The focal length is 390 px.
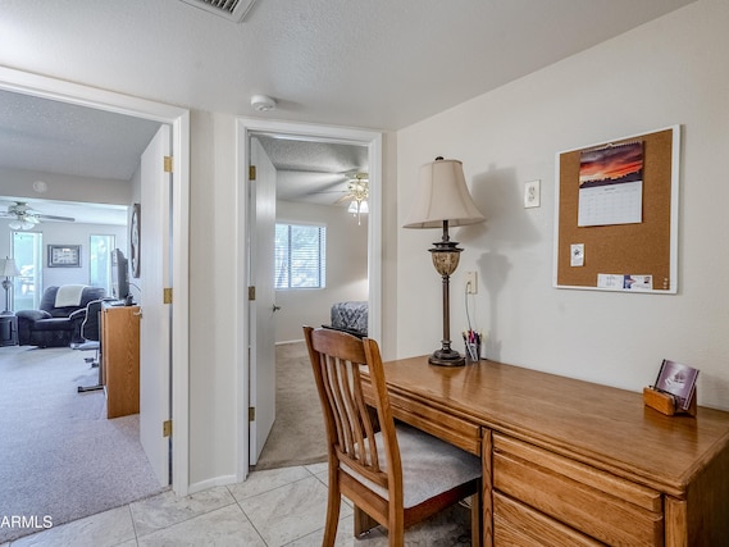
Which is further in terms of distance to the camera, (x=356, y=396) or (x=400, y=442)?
(x=400, y=442)

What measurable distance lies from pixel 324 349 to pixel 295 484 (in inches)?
52.4

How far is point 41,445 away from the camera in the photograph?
2.74 metres

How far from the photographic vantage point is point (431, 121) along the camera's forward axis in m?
2.28

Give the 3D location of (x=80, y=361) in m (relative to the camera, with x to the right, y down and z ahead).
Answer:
(-3.79, 1.18, 5.25)

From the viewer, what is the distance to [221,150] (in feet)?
7.28

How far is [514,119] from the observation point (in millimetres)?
1833

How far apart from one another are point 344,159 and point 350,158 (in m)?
0.09

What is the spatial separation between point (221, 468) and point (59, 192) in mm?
3646

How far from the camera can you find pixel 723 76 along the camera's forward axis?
123 centimetres

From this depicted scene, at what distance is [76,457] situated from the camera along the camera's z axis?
256cm

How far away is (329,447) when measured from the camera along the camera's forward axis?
1.56 meters

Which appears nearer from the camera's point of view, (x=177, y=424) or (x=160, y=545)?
(x=160, y=545)

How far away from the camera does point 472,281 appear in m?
2.02

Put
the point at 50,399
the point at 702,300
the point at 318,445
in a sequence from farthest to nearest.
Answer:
the point at 50,399
the point at 318,445
the point at 702,300

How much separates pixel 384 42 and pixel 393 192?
1063 millimetres

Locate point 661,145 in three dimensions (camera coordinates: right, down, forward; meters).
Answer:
(1.04, -0.45, 1.35)

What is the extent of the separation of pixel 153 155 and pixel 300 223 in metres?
3.92

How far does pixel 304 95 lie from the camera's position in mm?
1974

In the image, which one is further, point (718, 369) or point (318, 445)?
point (318, 445)

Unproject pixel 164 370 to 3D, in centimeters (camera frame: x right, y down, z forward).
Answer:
(-113, 55, 221)

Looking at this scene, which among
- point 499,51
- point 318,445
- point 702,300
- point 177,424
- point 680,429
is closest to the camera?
point 680,429

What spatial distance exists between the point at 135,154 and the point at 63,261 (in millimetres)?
5895
